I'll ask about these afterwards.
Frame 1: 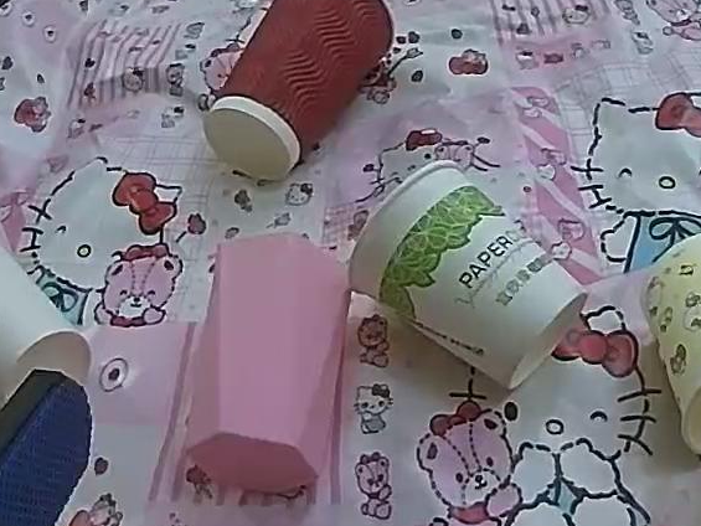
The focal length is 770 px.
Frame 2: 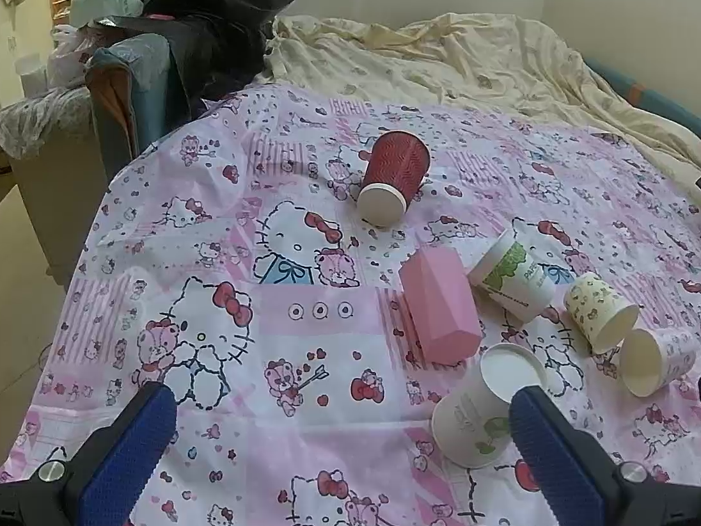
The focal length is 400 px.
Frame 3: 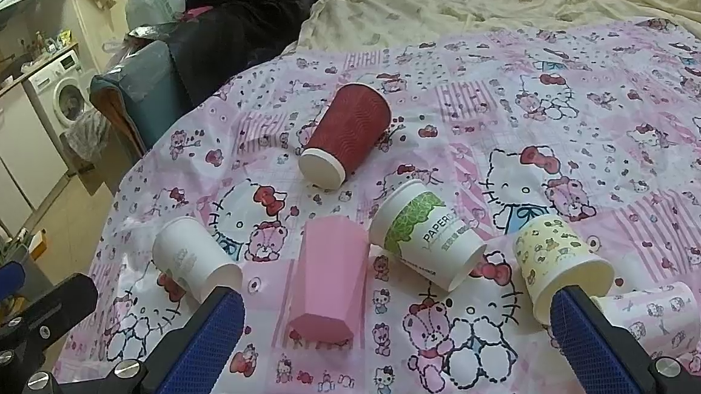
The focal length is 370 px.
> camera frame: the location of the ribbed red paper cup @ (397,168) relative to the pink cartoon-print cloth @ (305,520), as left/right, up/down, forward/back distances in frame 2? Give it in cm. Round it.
right: 9 cm / up: 29 cm / forward: 26 cm
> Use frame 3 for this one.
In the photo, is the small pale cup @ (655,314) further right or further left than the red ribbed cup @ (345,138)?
right
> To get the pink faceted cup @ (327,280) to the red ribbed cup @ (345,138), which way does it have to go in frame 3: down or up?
up
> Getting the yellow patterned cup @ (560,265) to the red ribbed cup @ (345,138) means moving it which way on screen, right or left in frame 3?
left
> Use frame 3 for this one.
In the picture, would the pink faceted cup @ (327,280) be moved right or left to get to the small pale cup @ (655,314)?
right
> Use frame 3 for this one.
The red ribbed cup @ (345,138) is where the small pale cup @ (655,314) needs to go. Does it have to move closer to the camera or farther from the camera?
farther
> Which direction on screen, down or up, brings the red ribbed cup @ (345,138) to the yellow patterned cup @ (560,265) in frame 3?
down
